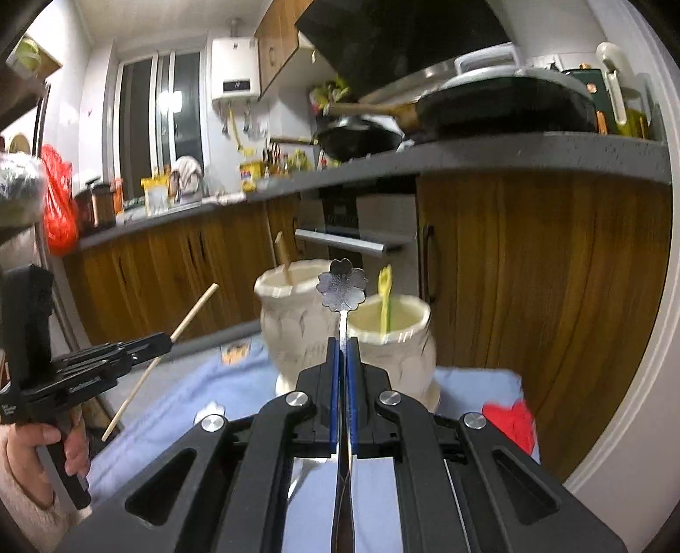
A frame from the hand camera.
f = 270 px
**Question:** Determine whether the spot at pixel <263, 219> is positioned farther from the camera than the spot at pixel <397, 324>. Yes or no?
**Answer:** yes

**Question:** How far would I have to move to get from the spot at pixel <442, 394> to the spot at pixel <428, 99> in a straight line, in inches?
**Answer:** 15.2

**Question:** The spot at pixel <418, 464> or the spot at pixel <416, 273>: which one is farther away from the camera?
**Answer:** spot at pixel <416, 273>

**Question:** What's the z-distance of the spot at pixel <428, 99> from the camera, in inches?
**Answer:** 12.1

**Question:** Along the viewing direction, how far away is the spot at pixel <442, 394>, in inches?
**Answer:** 10.4

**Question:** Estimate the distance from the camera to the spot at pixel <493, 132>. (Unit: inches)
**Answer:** 10.9

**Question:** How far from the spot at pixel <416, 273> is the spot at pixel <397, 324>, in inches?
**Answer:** 11.5

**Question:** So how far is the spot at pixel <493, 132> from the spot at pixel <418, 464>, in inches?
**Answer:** 14.8

